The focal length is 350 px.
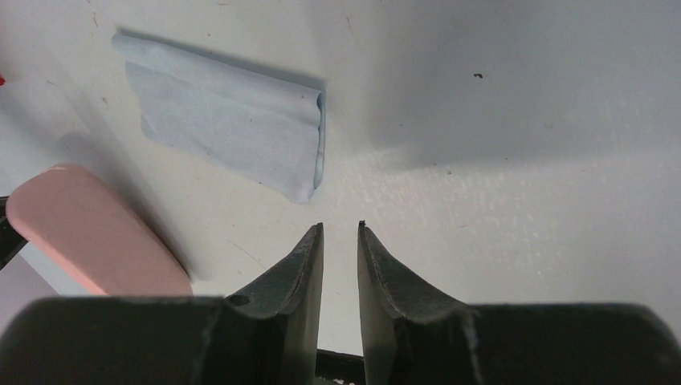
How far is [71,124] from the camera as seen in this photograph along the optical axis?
0.28 meters

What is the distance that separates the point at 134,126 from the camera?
0.796 ft

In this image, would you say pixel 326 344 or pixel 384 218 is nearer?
pixel 384 218

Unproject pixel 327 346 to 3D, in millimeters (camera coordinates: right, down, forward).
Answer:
(-14, 130, 290)

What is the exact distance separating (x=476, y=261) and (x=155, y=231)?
0.929 feet

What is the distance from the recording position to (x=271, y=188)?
0.696 ft

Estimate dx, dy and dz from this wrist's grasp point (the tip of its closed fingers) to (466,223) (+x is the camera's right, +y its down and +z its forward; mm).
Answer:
(60, -2, 13)

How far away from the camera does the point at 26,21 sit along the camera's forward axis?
23.3cm

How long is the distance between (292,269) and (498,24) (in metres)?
0.10

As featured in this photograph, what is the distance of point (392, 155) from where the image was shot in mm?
161

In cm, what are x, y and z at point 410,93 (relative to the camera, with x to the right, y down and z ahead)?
(2.7, -4.1, 14.1)

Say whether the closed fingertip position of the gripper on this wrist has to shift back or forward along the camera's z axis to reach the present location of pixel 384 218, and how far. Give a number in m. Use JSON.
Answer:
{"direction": "forward", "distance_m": 0.035}

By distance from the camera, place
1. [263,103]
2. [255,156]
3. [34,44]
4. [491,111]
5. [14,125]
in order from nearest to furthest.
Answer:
[491,111] < [263,103] < [255,156] < [34,44] < [14,125]

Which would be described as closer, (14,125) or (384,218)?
(384,218)

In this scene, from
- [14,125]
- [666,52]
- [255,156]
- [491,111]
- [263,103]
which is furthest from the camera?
[14,125]

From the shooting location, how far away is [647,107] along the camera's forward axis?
4.29 inches

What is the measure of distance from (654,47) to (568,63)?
21 millimetres

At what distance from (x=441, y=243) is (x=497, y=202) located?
3.8 cm

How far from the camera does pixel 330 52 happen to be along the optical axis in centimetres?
14.7

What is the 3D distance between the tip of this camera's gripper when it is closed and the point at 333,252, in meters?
0.07

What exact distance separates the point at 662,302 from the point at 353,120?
5.90 inches

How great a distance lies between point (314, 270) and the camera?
0.10m

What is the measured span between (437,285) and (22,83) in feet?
1.18

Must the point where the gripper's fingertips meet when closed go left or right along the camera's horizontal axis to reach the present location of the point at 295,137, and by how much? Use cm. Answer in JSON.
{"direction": "left", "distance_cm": 2.4}

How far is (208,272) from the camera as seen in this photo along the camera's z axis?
0.31 meters

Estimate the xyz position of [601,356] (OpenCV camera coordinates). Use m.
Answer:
(0.023, 0.015, 0.031)

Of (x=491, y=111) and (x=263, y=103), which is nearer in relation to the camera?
(x=491, y=111)
